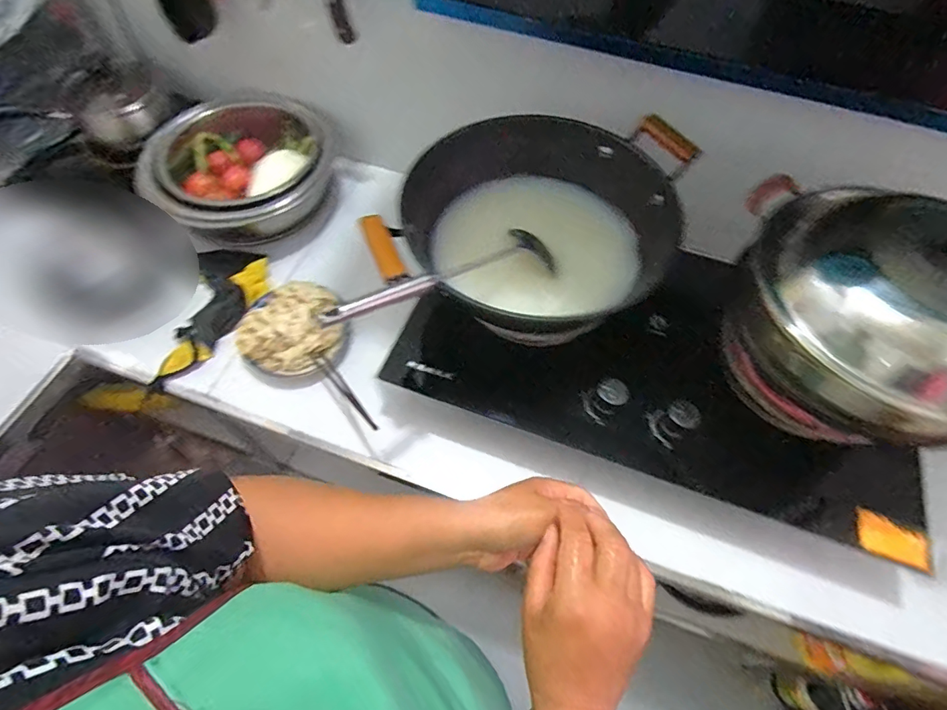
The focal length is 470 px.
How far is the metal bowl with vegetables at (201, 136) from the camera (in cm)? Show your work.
Edge pixels: (134, 168), (333, 168)
True span ~ 39.0 cm
Span in pixels = 333 - 134 = 199 px
Distance = focal length * true span / span in pixels = 470 * 39.0 / 199 = 92.1 cm
